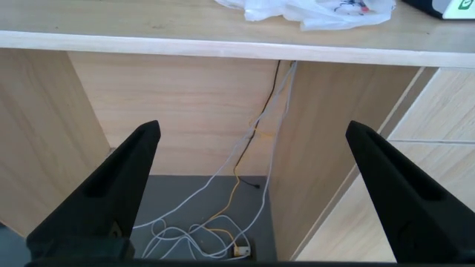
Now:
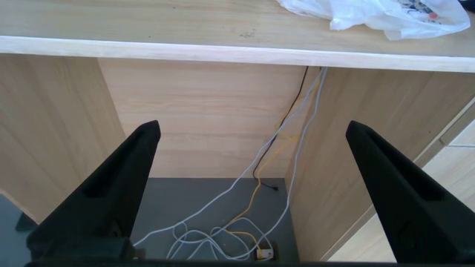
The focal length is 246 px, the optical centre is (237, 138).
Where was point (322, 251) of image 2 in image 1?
[293, 249]
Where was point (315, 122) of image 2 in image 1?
[289, 119]
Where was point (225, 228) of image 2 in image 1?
[204, 226]
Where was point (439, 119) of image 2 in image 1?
[378, 113]
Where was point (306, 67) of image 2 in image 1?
[278, 62]
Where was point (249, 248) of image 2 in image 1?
[226, 245]
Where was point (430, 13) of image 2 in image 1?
[364, 7]
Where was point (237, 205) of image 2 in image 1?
[217, 202]
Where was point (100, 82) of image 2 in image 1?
[72, 78]
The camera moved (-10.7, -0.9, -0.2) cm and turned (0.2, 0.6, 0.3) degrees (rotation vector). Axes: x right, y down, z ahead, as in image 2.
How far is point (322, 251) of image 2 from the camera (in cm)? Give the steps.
Match in image 1: (293, 249)
Lens distortion: small
Corrected for the turn = (293, 249) rotated by (-0.2, -0.6, -0.3) degrees = (291, 249)
Disparity in x = 291 − 322 = -31 px
Pixels from centre = 291 − 237 = 54 px
Depth = (focal length × move right − pixels from centre × move ahead) ÷ disparity = (246 × (-10.7) − 54 × (-0.2)) ÷ (-31) = (-2632.2 − (-10.8)) ÷ (-31) = -2621.4 ÷ (-31) = 84.6 cm
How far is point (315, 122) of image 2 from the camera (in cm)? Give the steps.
Match in image 1: (289, 119)
Lens distortion: small
Corrected for the turn = (289, 119) rotated by (-0.2, -0.6, -0.3) degrees = (286, 120)
Disparity in x = 286 − 315 = -29 px
Pixels from centre = 286 − 237 = 49 px
Depth = (focal length × move right − pixels from centre × move ahead) ÷ disparity = (246 × (-10.7) − 49 × (-0.2)) ÷ (-29) = (-2632.2 − (-9.8)) ÷ (-29) = -2622.4 ÷ (-29) = 90.4 cm
